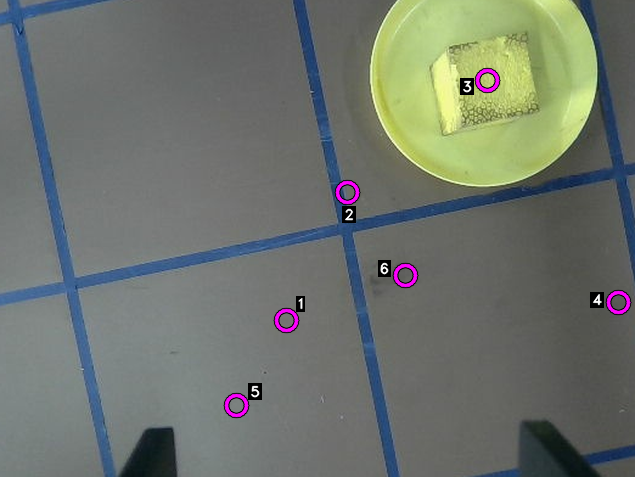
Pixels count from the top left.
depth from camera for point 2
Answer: That's 481 mm.
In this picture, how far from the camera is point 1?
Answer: Roughly 487 mm.
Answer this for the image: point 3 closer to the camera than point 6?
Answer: yep
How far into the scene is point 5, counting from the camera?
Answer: Roughly 490 mm from the viewpoint.
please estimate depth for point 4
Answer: Approximately 488 mm.
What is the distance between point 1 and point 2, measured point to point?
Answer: I get 122 mm.
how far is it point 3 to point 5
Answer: Around 335 mm.
